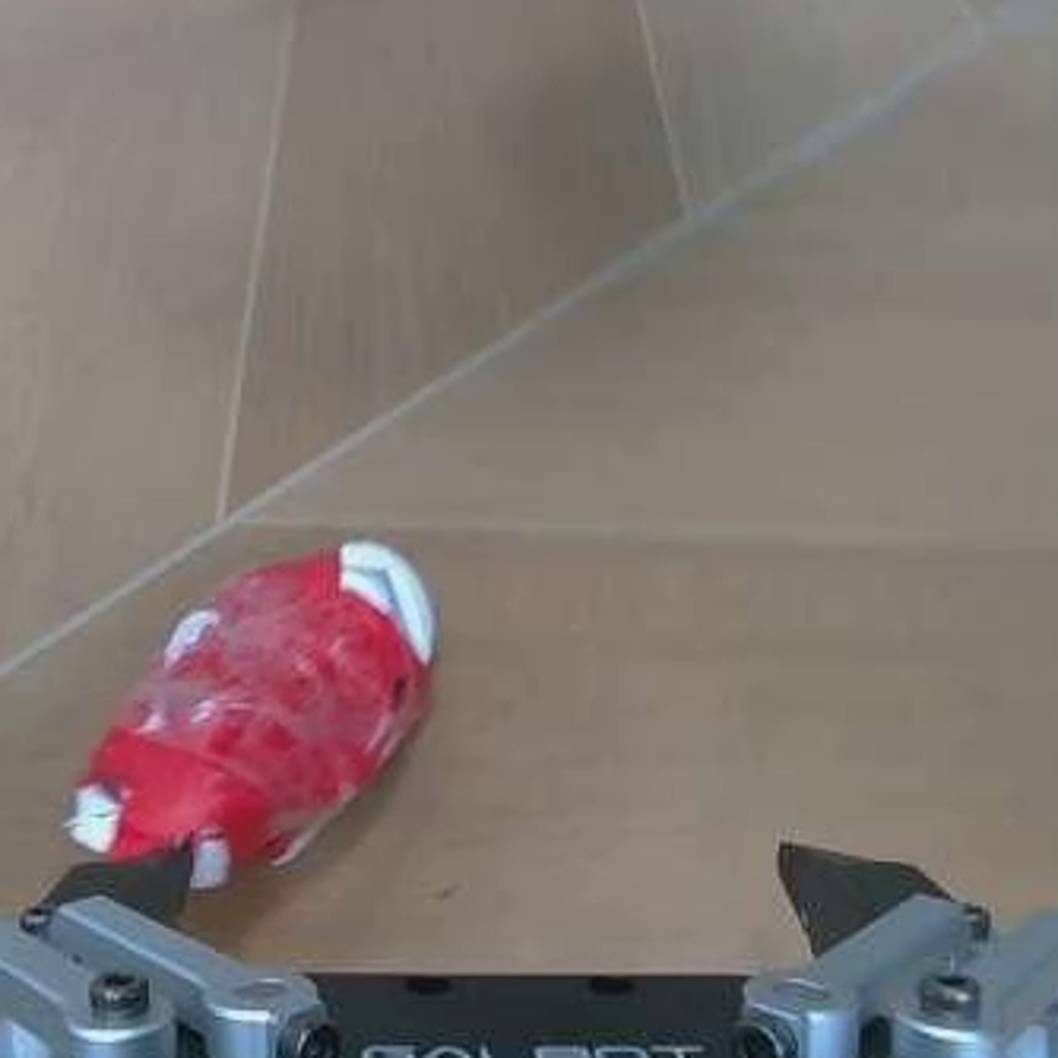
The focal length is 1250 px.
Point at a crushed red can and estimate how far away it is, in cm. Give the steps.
Pixel: (258, 707)
Endpoints: (163, 650), (368, 787)
Span in the image = √((368 - 163)² + (787 - 650)²) = 247 px
Physical span ≈ 5.1 cm
Distance from the camera = focal length · physical span / span in the image = 1250 · 5.1 / 247 = 25.8 cm
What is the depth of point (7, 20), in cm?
48.8
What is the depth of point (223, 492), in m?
0.329
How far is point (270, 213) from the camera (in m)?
0.408
